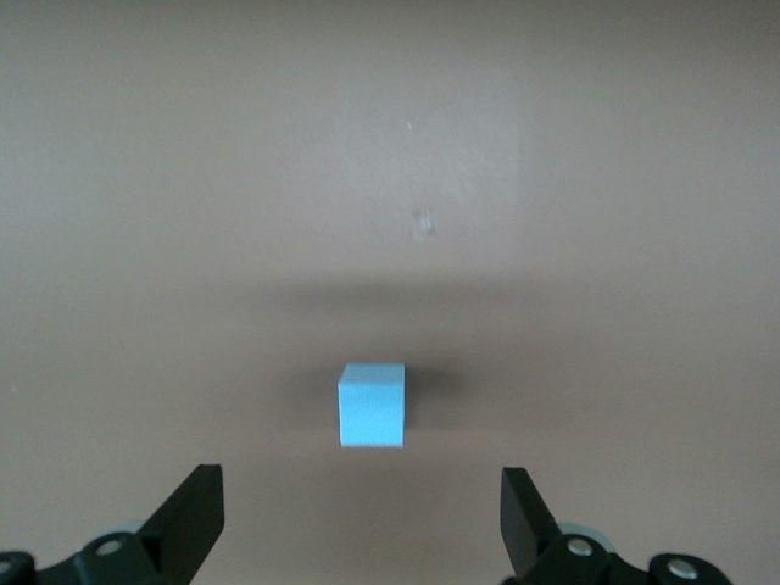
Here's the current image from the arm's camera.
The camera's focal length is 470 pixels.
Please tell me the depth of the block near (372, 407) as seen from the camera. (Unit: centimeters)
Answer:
The depth is 42.9 centimeters.
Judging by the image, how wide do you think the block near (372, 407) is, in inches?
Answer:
The block near (372, 407): about 2.4 inches.
